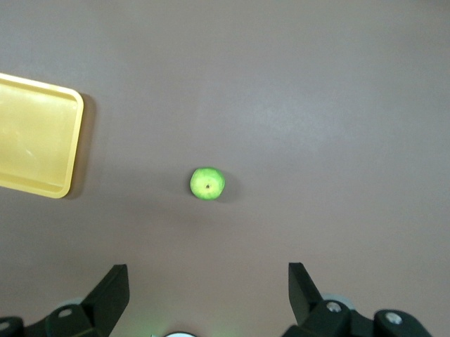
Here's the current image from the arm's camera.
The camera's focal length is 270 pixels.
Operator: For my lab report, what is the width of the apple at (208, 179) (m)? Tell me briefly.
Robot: That'd be about 0.077 m.
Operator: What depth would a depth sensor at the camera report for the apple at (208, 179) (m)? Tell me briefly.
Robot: 0.599 m from the camera.
